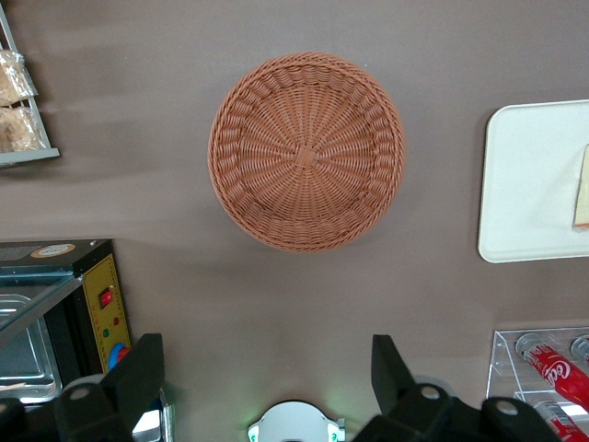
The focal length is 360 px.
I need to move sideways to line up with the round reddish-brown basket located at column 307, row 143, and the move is 3.2 centimetres right.
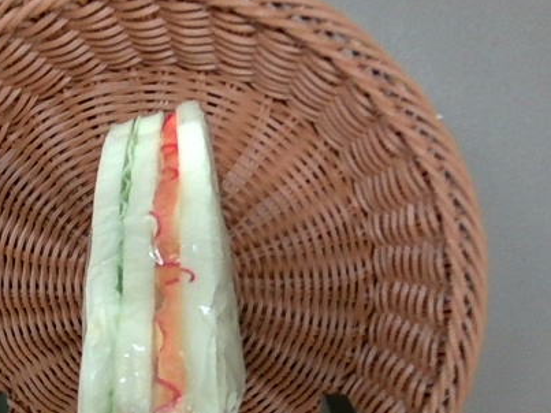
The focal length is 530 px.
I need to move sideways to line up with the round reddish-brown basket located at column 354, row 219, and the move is 8.7 centimetres right.
